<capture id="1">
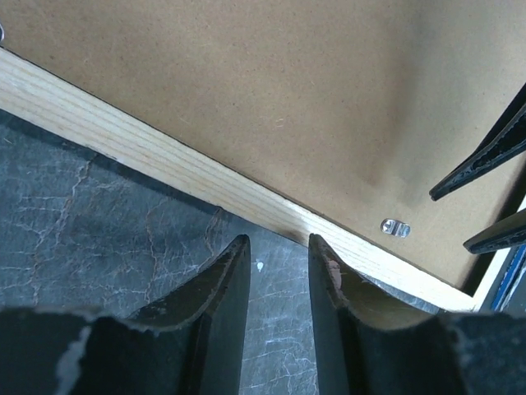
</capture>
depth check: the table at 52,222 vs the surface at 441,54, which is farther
the surface at 441,54

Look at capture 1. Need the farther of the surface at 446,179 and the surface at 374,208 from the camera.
the surface at 374,208

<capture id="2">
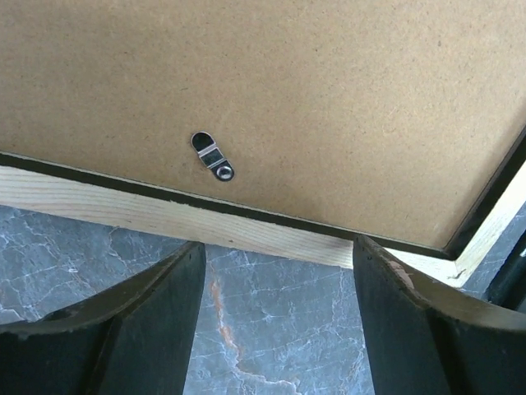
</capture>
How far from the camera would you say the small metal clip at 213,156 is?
about 13.5 centimeters

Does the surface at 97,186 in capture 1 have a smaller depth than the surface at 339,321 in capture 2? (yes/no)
yes

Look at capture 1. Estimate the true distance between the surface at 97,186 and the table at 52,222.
about 1.9 centimeters

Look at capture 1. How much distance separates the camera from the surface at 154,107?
about 12.2 centimeters

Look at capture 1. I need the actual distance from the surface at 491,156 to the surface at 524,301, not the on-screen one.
about 24.3 centimeters

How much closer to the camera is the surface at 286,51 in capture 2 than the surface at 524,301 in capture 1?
18.0 centimeters

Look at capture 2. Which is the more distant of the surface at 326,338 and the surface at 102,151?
the surface at 326,338

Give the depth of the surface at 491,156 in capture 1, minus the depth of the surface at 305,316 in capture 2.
-6.6 centimeters

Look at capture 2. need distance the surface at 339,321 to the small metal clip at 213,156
about 13.0 centimeters

